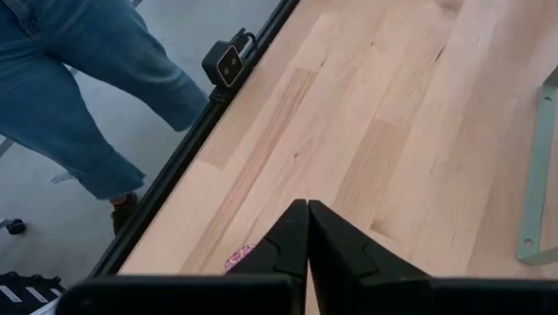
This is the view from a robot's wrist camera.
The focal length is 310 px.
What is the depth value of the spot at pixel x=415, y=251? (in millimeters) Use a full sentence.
The spot at pixel x=415, y=251 lies at roughly 302 mm from the camera.
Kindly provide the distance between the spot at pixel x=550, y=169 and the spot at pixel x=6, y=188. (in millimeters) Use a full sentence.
The distance separating the spot at pixel x=550, y=169 and the spot at pixel x=6, y=188 is roughly 1954 mm.
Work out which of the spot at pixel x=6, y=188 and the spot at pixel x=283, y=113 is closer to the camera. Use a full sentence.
Between the spot at pixel x=6, y=188 and the spot at pixel x=283, y=113, the lens is nearest to the spot at pixel x=283, y=113.
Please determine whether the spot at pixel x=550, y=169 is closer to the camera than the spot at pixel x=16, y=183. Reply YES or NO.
YES
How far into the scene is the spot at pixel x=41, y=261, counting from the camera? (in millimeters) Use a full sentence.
The camera depth at the spot at pixel x=41, y=261 is 1243 mm.
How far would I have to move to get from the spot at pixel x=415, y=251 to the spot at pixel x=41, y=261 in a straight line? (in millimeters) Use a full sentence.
The estimated distance from the spot at pixel x=41, y=261 to the spot at pixel x=415, y=251 is 1493 mm.
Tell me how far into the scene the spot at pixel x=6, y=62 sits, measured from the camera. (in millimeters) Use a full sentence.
In camera coordinates, the spot at pixel x=6, y=62 has a depth of 607 mm.
